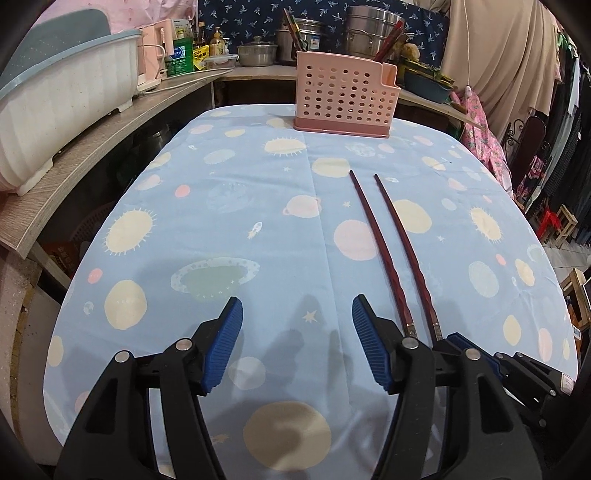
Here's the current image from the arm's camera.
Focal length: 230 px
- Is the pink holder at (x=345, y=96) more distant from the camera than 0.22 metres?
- Yes
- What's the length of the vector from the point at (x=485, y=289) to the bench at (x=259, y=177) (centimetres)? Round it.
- Somewhere around 29 centimetres.
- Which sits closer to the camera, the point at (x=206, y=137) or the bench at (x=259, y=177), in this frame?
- The bench at (x=259, y=177), I think.
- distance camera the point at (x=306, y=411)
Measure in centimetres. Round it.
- It's roughly 11 centimetres from the lens.
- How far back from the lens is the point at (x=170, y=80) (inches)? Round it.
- Somewhere near 21 inches.
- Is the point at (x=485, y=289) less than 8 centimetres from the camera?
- No
